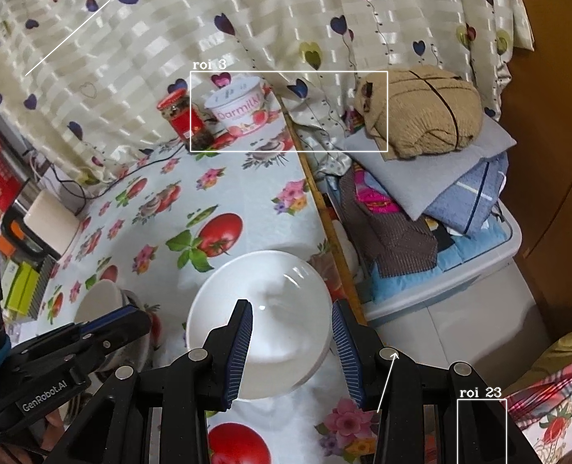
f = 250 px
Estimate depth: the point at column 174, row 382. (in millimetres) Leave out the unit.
60
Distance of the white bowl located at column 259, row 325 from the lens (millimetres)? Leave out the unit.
200
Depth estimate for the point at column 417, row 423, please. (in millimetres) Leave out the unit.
43
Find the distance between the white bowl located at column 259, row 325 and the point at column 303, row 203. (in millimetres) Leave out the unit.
145
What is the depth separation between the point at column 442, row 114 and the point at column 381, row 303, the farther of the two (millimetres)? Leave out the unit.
137
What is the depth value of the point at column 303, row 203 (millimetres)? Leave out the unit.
285
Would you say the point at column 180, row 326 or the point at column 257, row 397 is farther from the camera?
point at column 180, row 326
